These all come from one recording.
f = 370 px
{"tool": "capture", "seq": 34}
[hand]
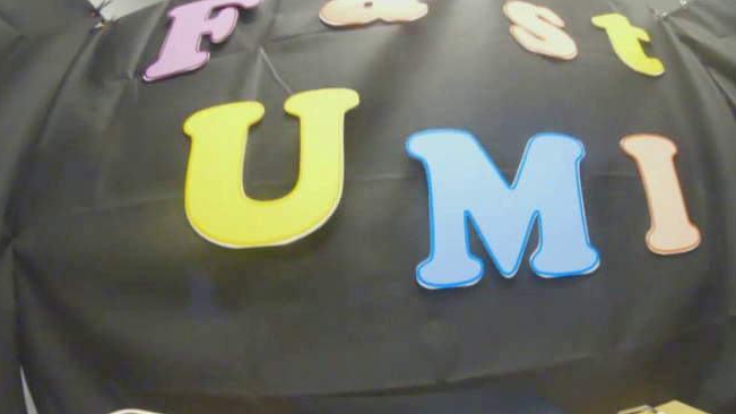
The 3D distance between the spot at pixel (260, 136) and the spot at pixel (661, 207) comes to thirty-four inches.
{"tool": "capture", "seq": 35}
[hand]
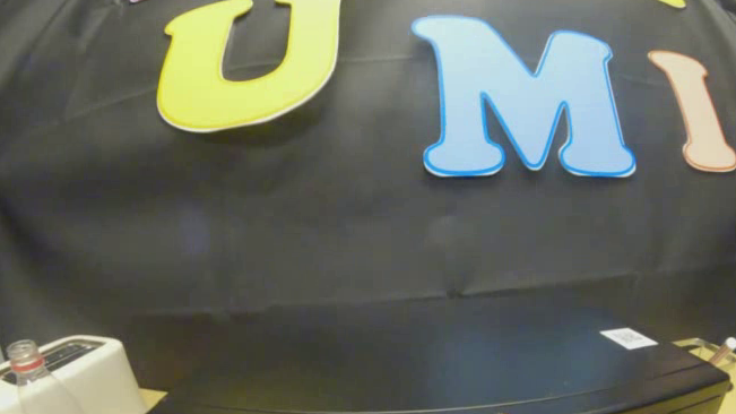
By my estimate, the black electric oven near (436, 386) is seven inches from the camera.
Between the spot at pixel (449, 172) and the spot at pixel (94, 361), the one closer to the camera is the spot at pixel (94, 361).
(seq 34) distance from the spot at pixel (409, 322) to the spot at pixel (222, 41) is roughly thirty-five inches
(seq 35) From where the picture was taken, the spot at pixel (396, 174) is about nineteen inches away.
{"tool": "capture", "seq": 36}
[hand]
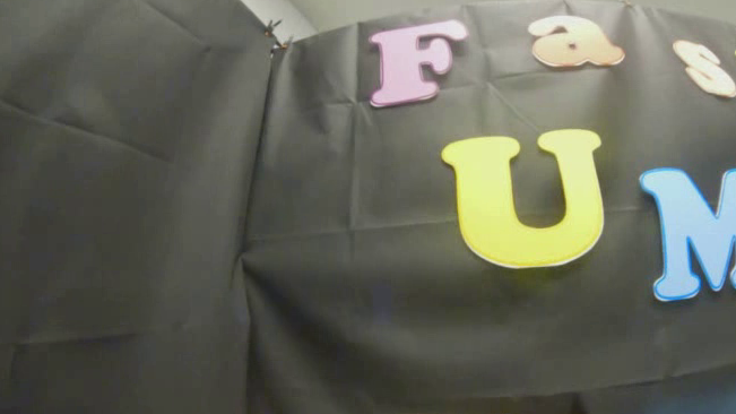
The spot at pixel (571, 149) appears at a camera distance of twenty-eight inches.
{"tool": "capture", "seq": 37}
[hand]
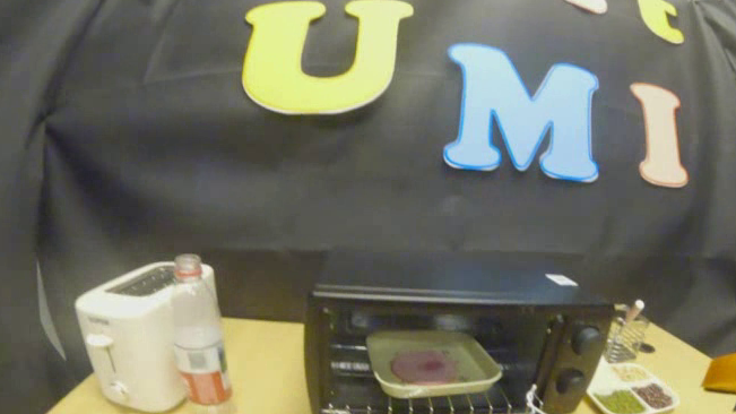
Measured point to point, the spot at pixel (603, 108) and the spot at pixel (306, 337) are thirty-two inches apart.
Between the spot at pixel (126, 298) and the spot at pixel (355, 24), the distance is twenty-eight inches.
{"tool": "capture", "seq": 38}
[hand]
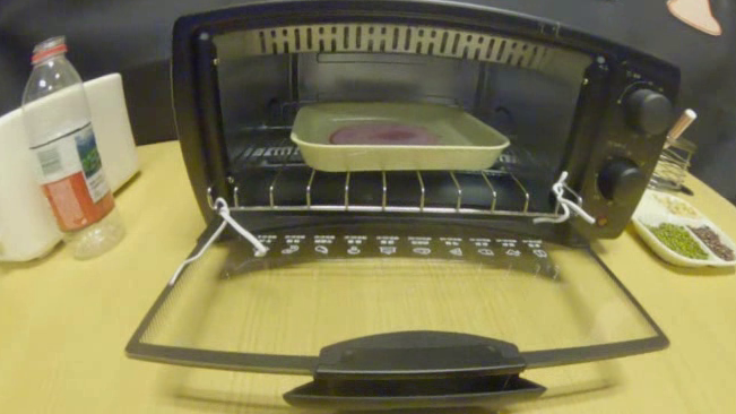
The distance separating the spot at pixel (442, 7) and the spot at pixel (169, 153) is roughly nineteen inches.
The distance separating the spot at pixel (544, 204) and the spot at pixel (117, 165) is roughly nineteen inches.
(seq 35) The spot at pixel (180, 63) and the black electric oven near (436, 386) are twenty-five inches apart.
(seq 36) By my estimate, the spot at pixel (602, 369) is twenty-one inches from the camera.
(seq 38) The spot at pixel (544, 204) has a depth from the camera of ten inches.
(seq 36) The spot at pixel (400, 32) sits forty-four inches from the camera.
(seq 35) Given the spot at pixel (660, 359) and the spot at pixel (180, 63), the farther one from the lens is the spot at pixel (180, 63).
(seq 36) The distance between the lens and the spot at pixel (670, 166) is twenty-four inches.
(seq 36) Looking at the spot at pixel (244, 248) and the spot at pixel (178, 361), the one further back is the spot at pixel (244, 248).
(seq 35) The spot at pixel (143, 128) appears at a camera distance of twenty inches.
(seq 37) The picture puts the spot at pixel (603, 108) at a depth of twenty-seven inches.
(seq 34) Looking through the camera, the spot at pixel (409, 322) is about twenty-two inches away.
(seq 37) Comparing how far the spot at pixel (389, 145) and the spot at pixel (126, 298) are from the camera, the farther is the spot at pixel (389, 145).
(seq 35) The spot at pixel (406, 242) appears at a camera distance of nineteen inches.
